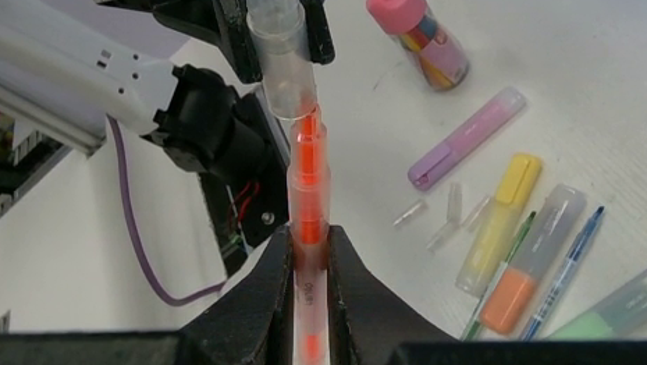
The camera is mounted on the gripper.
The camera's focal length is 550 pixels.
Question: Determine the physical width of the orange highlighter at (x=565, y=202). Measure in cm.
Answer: 2.4

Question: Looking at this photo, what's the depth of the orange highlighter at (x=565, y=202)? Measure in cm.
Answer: 39.6

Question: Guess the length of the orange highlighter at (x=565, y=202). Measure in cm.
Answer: 11.7

